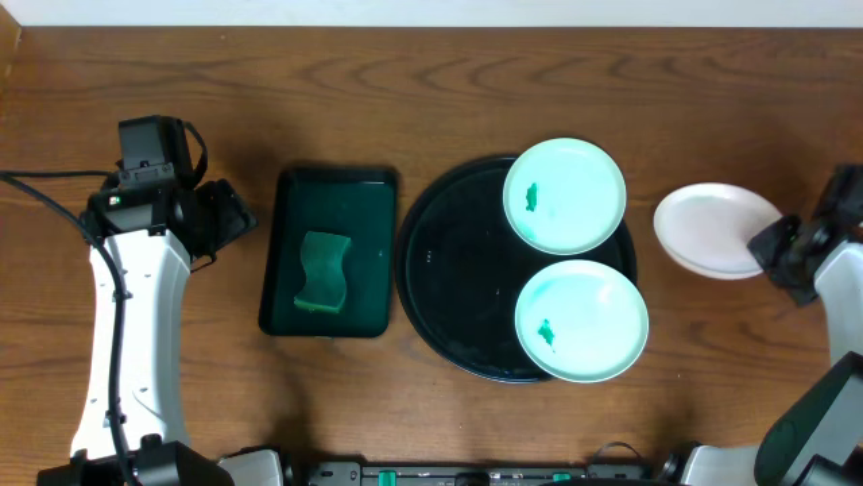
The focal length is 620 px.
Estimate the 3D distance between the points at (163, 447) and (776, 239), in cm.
72.0
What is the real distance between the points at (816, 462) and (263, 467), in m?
0.508
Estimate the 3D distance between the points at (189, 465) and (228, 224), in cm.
34.0
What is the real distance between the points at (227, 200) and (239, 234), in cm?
4.0
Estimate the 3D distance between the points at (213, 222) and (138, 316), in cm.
23.1
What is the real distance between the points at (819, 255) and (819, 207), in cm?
10.3
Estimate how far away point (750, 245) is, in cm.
78.4
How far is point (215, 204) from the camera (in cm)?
69.4
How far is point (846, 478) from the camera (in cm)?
43.8
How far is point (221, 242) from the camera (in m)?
0.694
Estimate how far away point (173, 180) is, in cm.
53.3
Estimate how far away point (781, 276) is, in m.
0.763
